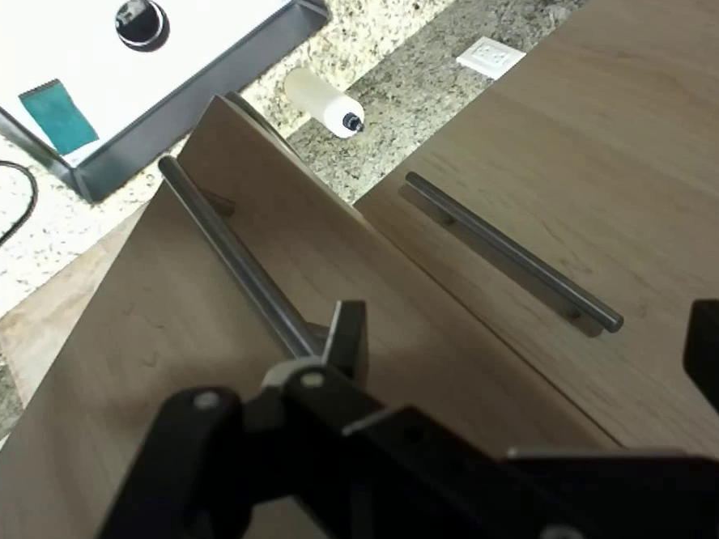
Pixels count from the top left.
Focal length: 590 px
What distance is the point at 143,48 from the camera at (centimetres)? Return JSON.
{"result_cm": 106.7}
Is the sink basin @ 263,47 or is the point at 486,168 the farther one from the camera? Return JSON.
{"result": "sink basin @ 263,47"}
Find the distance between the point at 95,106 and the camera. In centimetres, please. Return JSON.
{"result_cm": 107.0}
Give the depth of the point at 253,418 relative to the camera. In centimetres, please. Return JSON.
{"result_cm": 11.4}
